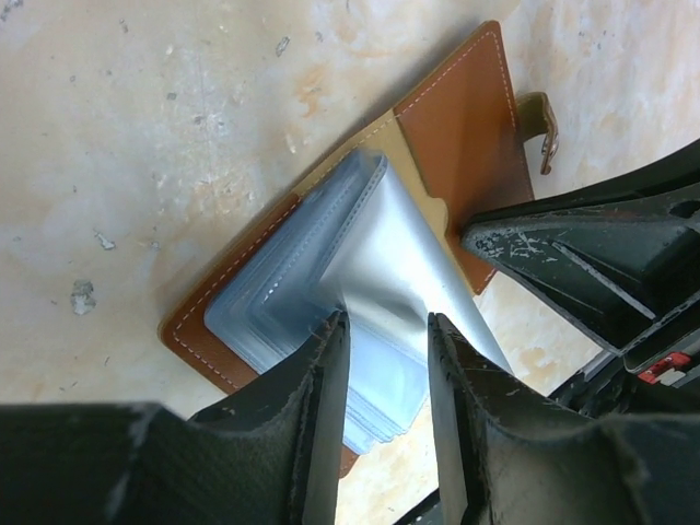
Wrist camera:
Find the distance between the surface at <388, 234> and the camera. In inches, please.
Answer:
5.9 inches
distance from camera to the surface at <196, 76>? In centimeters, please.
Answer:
12.5 centimeters
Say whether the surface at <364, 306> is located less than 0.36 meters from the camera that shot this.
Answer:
yep
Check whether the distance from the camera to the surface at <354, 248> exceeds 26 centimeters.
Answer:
nope
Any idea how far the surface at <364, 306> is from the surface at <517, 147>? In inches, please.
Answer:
4.5 inches
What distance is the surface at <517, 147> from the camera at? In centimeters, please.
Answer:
20.9 centimeters
